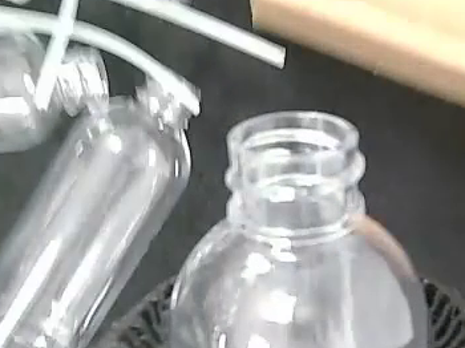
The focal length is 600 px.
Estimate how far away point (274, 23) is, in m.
0.21
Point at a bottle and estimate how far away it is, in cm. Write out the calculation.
Location: (114, 181)
Edge pixels: (30, 199), (137, 263)
Apparent size = √((137 − 30)² + (263 − 199)²) = 125 px
Real size ≈ 4.4 cm
Depth = focal length × real size ÷ apparent size = 600 × 4.4 ÷ 125 = 21.1 cm
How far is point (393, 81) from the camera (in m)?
0.23
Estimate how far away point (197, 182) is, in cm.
23.4
